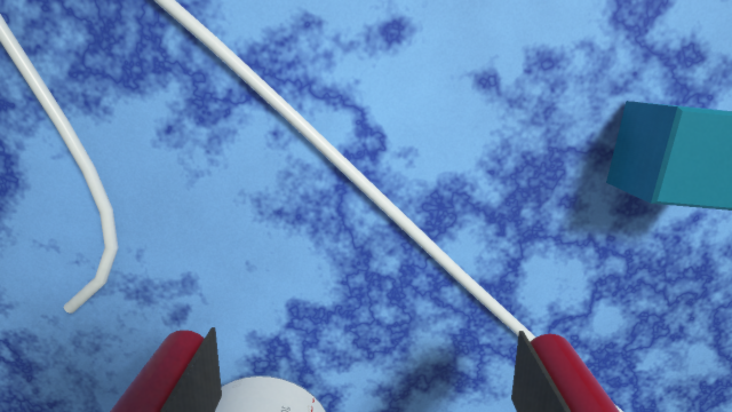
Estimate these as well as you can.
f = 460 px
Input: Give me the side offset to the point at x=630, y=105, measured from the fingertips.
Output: Right by 84 millimeters
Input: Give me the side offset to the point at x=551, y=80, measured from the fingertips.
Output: Right by 60 millimeters
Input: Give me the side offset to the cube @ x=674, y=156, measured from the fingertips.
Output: Right by 86 millimeters
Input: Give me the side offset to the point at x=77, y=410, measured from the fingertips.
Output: Left by 116 millimeters
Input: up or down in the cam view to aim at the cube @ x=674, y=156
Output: Up
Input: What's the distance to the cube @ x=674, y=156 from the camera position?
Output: Roughly 128 millimeters
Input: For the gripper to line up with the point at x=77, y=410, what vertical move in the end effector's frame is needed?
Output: Down by 50 millimeters
